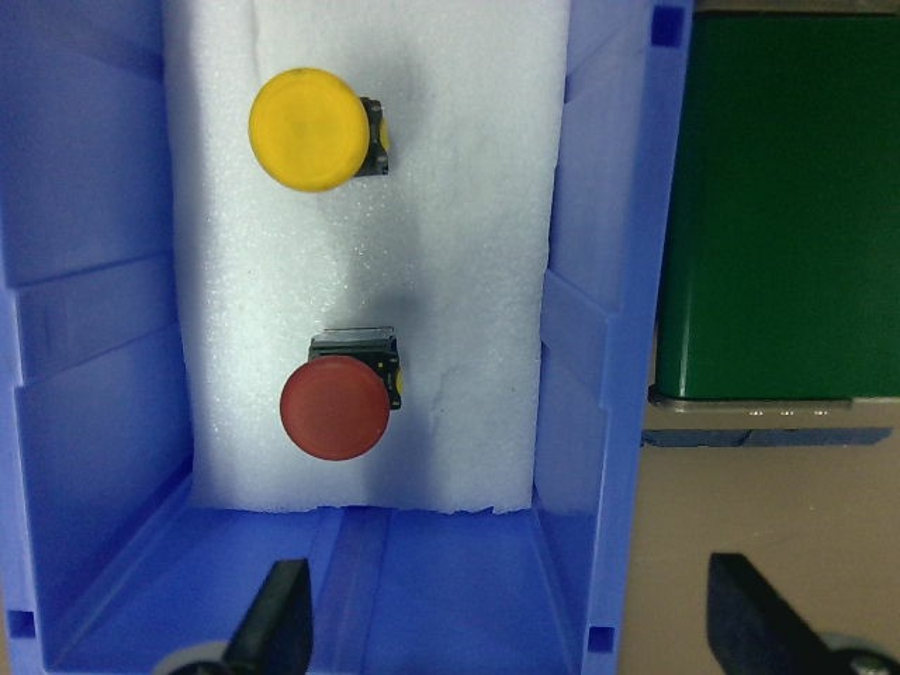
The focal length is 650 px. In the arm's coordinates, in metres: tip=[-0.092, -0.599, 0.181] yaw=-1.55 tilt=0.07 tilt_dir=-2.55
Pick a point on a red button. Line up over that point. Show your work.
Red button: at (335, 404)
Where the gripper would land: (471, 408)
Offset right in the picture: about -0.051 m
Offset up in the picture: about 0.025 m
Picture right, in the arm's axes = (cos(yaw), sin(yaw)) = (cos(-1.55), sin(-1.55)) = (0.021, -1.000)
Picture up, in the arm's axes = (-sin(yaw), cos(yaw)) = (1.000, 0.021)
Move = offset right * picture right + offset up * picture up = -0.051 * (0.021, -1.000) + 0.025 * (1.000, 0.021) = (0.024, 0.052) m
New position = tip + move = (-0.092, -0.599) + (0.024, 0.052) = (-0.068, -0.547) m
Distance to move = sqrt(0.024^2 + 0.052^2) = 0.057 m
Already lined up (within 0.02 m)? 0.057 >= 0.02, so no
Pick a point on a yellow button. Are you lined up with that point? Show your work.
Yellow button: at (307, 118)
Where the gripper would land: (471, 408)
Offset right in the picture: about -0.055 m
Offset up in the picture: about 0.119 m
Picture right, in the arm's axes = (cos(yaw), sin(yaw)) = (cos(-1.55), sin(-1.55)) = (0.021, -1.000)
Picture up, in the arm's axes = (-sin(yaw), cos(yaw)) = (1.000, 0.021)
Move = offset right * picture right + offset up * picture up = -0.055 * (0.021, -1.000) + 0.119 * (1.000, 0.021) = (0.118, 0.057) m
New position = tip + move = (-0.092, -0.599) + (0.118, 0.057) = (0.026, -0.542) m
Distance to move = sqrt(0.118^2 + 0.057^2) = 0.131 m
Lined up (within 0.02 m)? 0.131 >= 0.02, so no
